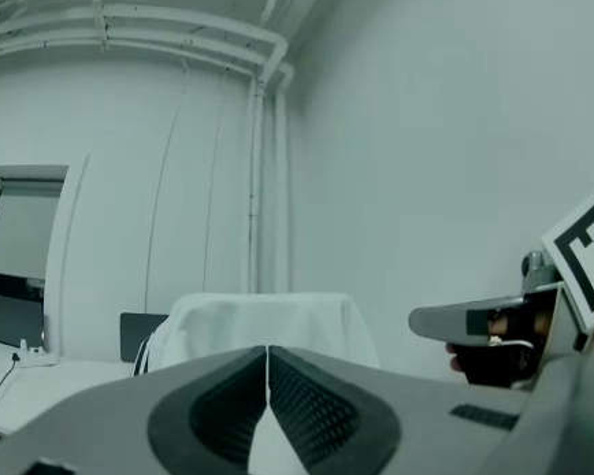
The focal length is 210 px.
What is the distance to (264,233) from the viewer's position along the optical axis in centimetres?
125.3

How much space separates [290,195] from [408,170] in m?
0.771

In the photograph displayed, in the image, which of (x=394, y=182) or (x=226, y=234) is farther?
(x=226, y=234)

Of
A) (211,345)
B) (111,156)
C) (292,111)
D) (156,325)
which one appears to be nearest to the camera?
(211,345)

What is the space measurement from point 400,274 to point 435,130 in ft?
1.984

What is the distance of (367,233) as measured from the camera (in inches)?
39.99

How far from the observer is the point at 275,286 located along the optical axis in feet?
3.772

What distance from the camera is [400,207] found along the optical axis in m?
0.869

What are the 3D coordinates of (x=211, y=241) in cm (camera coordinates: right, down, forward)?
(-47.0, 2.1, 107.4)

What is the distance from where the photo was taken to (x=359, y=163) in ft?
3.590

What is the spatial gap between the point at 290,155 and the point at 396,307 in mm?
1207

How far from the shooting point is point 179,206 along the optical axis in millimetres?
1025

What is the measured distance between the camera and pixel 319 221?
1.355 m

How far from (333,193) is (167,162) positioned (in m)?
1.013

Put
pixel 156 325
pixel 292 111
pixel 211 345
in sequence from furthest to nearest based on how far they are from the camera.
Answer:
pixel 292 111 > pixel 156 325 > pixel 211 345

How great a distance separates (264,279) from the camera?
1192 mm

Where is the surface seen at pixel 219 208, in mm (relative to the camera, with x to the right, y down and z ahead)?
(-445, -171, 1136)

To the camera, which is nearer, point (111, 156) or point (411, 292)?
point (411, 292)

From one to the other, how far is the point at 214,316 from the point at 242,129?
1419 millimetres

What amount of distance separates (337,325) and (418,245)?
661mm

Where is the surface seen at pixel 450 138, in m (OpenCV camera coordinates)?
(0.591, -0.373, 0.669)

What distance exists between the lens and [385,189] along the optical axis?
943 millimetres

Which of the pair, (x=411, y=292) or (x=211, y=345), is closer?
(x=211, y=345)
